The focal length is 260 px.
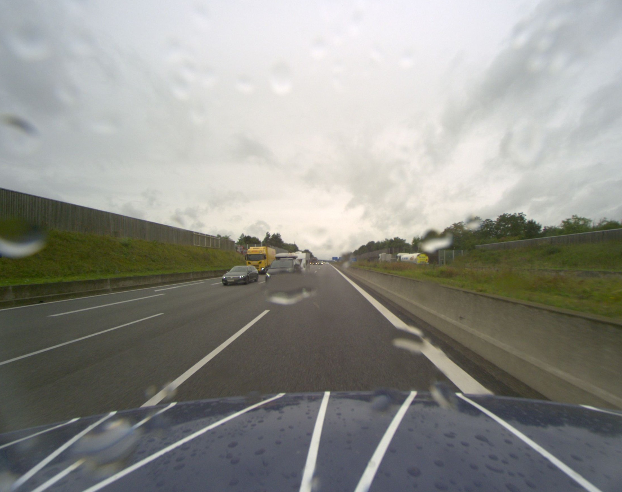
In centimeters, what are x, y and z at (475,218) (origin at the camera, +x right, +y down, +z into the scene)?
(4601, -757, 6886)

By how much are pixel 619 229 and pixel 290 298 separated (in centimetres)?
3782

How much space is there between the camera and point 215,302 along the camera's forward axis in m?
11.6

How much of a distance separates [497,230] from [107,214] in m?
81.5

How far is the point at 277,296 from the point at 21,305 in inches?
451

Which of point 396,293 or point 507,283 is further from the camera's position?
point 396,293

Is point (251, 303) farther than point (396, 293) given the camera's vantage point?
Yes

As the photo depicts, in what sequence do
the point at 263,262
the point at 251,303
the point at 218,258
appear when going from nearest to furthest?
the point at 251,303
the point at 263,262
the point at 218,258

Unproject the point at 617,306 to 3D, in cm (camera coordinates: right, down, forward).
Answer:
(501, 98, 379)

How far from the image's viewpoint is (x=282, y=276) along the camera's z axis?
1637 centimetres

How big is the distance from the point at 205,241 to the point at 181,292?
3452 cm

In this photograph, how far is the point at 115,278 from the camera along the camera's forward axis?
18.1m

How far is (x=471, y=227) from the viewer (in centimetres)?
7179

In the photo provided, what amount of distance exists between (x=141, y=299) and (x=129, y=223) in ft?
70.4

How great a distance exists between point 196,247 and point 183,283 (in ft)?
64.8

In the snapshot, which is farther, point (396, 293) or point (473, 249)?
point (473, 249)

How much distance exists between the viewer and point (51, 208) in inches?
904

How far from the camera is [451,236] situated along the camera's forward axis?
209ft

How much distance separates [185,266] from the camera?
102ft

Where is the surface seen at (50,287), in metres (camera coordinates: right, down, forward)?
(-13.07, 2.15, 13.77)

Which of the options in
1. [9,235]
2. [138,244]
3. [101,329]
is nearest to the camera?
[9,235]

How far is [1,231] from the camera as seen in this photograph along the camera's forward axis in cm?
544

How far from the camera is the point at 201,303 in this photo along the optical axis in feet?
37.1
